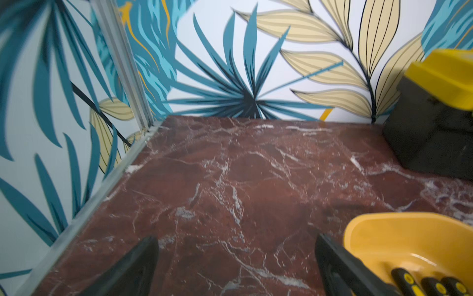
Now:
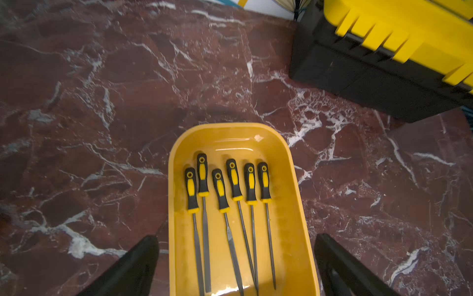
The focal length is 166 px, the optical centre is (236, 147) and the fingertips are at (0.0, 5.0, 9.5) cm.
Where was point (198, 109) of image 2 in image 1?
[321, 204]
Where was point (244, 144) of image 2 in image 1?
[406, 246]
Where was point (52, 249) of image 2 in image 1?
out of view
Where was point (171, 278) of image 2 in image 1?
out of view
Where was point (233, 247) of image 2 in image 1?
out of view
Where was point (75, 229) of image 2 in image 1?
out of view
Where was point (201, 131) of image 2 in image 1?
[364, 223]
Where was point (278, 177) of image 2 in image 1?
out of view
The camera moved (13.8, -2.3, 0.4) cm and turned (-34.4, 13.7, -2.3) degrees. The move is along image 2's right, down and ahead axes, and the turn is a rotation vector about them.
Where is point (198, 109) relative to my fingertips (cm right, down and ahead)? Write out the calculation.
Same point in image 1: (321, 204)
Lens distortion: small
Corrected for the turn = (321, 204) rotated by (34.4, -13.7, 2.3) degrees = (273, 103)
Shift in x = 273 - 198 = 75 px
Pixels from centre = 273 - 236 = 37 px
Depth = (focal length × move right - pixels from centre × move ahead) / shift = (166 × 13.8 - 37 × 0.4) / 75 = (2290.8 - 14.8) / 75 = 2276 / 75 = 30.3 cm
Right of the camera ≈ -7.0 cm
Down from the camera ≈ -6.5 cm
Offset = (right, down, depth) - fingertips = (-7.0, -6.5, 30.3) - (0.0, 5.0, 9.5) = (-7.0, -11.5, 20.8) cm
Between the fingers? no
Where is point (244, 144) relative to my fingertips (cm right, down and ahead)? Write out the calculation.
Same point in image 1: (406, 246)
Lens distortion: small
Corrected for the turn = (406, 246) rotated by (34.4, -13.7, 2.3) degrees = (323, 134)
Shift in x = 323 - 244 = 79 px
Pixels from centre = 323 - 236 = 87 px
Depth = (focal length × move right - pixels from centre × move ahead) / shift = (166 × 13.8 - 87 × 0.4) / 79 = (2290.8 - 34.8) / 79 = 2256 / 79 = 28.6 cm
Right of the camera = (x - centre x) × depth / focal length = (244 - 236) × 28.6 / 166 = 1.4 cm
Down from the camera = (y - centre y) × depth / focal length = (144 - 147) × 28.6 / 166 = -0.5 cm
Offset = (right, down, depth) - fingertips = (1.4, -0.5, 28.6) - (0.0, 5.0, 9.5) = (1.4, -5.5, 19.1) cm
Between the fingers? no
